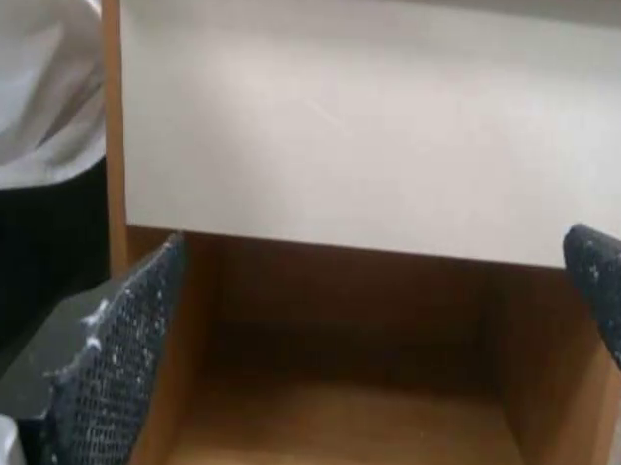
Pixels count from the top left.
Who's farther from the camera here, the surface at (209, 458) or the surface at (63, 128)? surface at (209, 458)
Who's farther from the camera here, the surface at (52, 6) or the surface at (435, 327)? surface at (435, 327)
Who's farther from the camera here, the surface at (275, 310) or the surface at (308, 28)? surface at (275, 310)
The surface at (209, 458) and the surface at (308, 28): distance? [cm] 33.7
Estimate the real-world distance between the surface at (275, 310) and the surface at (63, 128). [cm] 36.8
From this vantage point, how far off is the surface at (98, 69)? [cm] 44.1
